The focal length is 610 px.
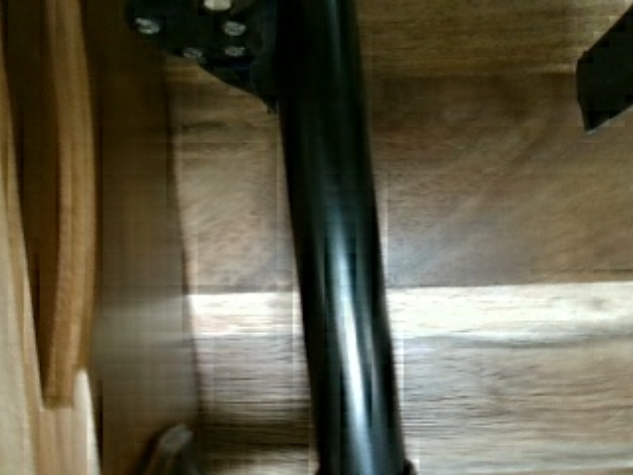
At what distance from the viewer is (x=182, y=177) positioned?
20.9cm

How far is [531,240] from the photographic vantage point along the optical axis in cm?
20.9

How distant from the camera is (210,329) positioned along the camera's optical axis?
0.209 meters

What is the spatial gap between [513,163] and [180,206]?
11.4 cm

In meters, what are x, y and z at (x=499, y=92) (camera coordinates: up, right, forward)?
(0.050, 0.062, 0.208)

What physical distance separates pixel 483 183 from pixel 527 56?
0.149ft

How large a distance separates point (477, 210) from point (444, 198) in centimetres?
1.2

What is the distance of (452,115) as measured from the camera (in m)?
0.208

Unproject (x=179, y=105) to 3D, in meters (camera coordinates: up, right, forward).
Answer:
(0.045, -0.047, 0.208)

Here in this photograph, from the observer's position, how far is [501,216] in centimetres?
20.8

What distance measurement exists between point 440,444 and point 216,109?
0.138 meters

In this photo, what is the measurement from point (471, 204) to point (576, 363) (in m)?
0.065

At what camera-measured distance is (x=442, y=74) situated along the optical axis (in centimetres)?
20.8

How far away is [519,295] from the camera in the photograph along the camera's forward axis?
0.686 ft

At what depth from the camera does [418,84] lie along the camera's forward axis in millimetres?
208

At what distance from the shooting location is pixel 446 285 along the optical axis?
20.9 cm

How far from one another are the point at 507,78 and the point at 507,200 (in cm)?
4.2

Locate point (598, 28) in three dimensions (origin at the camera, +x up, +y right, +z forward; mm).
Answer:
(71, 96, 208)
